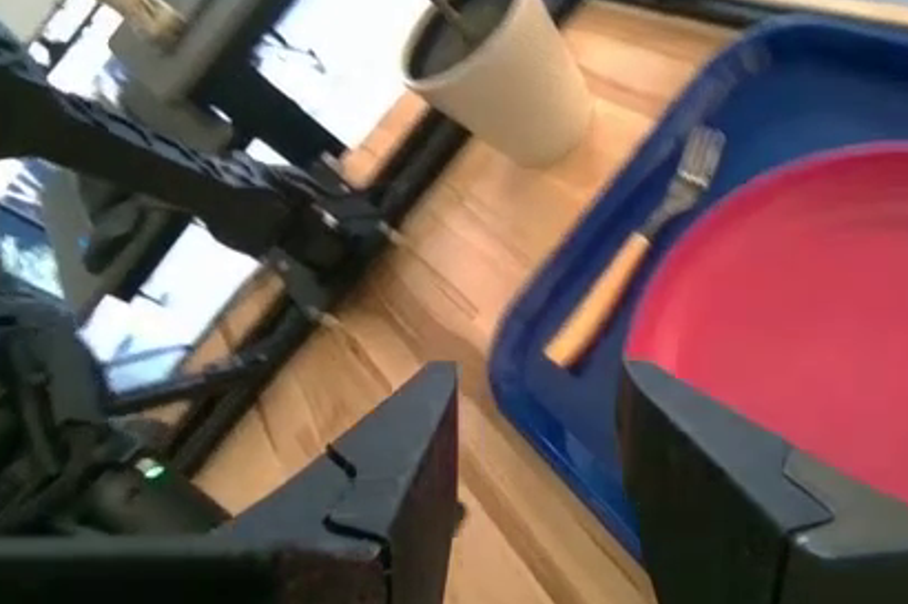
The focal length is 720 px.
Does the TCP fall short of the tan-handled utensil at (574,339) after 20 centimetres along its heading? Write 1 for yes and 0 for no.
1
From the jaws, how far left or right is the tan-handled utensil?
5.7 centimetres right.
